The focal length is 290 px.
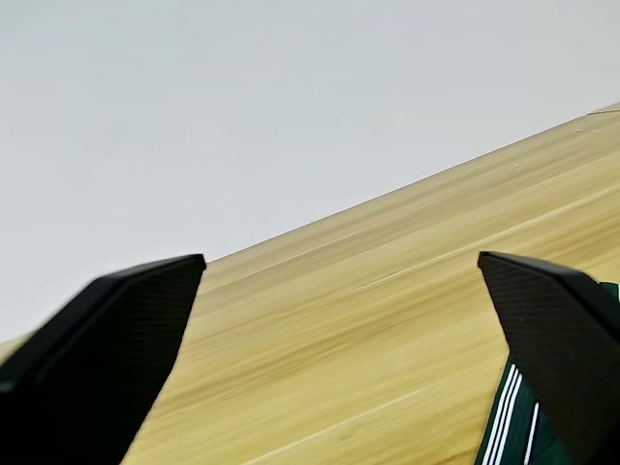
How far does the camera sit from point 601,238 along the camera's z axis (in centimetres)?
33.5

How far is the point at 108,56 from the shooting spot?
1.742 ft

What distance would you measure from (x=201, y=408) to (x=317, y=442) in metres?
0.15

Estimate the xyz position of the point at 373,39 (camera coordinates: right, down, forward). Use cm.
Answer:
(11.0, -42.3, 59.5)

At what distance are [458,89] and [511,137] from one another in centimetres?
19.5

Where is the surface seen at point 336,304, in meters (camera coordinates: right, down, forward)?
(0.024, 0.076, 0.394)

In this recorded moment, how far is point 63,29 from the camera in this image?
50.2cm

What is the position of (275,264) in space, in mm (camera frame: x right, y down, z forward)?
(-94, 37, 636)

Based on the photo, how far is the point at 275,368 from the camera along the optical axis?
1.066 ft

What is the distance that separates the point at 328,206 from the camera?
2.341ft

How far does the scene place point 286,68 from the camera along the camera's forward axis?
0.59 metres

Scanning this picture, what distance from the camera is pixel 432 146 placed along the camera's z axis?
0.71 m

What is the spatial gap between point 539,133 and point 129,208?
989 mm

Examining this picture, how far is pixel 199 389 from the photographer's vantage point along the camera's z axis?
33.5 centimetres

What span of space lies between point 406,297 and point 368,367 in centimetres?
10.9

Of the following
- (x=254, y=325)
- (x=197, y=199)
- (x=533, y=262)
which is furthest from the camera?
(x=197, y=199)

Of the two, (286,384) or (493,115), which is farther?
(493,115)

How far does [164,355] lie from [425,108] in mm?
737

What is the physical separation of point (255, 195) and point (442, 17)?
53.3cm

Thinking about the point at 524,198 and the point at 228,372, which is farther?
the point at 524,198

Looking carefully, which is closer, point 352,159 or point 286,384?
point 286,384

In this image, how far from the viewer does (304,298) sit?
1.432 ft

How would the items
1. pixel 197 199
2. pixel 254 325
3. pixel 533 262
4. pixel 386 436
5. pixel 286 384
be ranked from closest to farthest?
pixel 533 262, pixel 386 436, pixel 286 384, pixel 254 325, pixel 197 199
